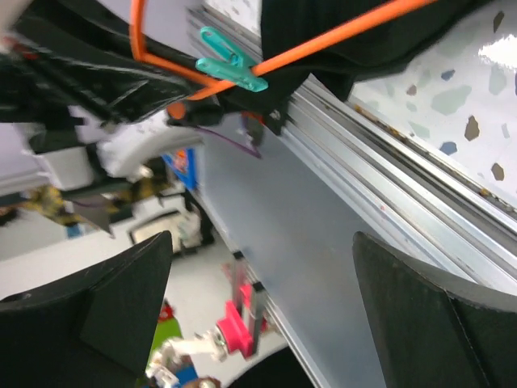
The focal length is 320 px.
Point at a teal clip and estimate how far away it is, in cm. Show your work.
Location: (234, 70)
Endpoints: (224, 80), (238, 48)
Size in the image = √((238 - 224)² + (80 - 48)²) = 35 px
True size ≈ 2.2 cm
Depth = focal length × true size / size in the image = 320 × 2.2 / 35 = 20.1 cm
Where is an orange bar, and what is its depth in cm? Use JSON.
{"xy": [350, 28], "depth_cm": 16.7}
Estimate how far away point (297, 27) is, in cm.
30.3
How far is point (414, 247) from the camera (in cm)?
33.6
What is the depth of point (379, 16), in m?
0.156
